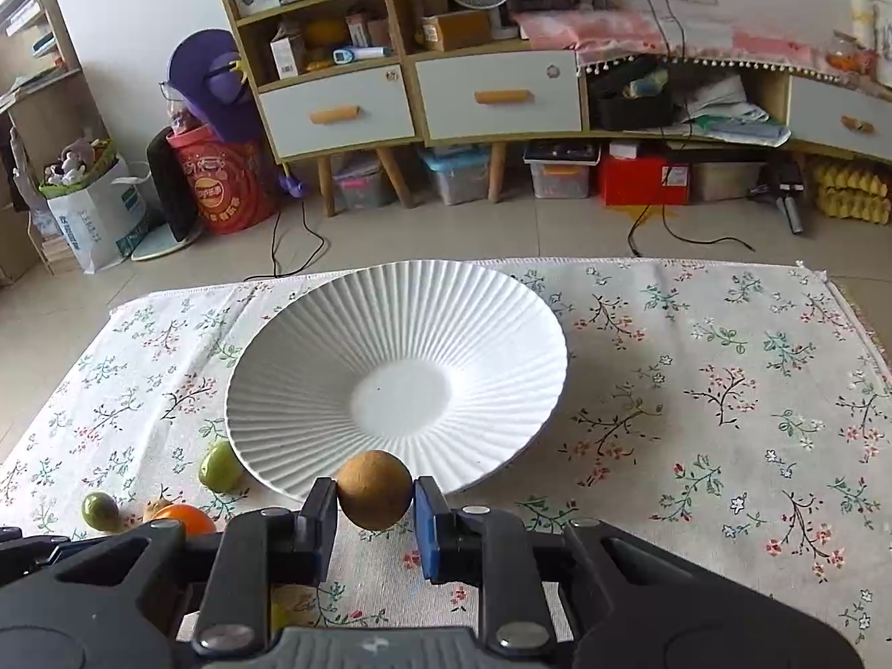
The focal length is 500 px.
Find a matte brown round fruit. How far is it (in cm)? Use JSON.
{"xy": [371, 482], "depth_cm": 13.3}
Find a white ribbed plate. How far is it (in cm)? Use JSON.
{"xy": [431, 363], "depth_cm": 33.6}
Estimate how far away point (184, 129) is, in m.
1.251
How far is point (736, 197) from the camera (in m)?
0.968
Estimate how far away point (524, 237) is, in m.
1.052
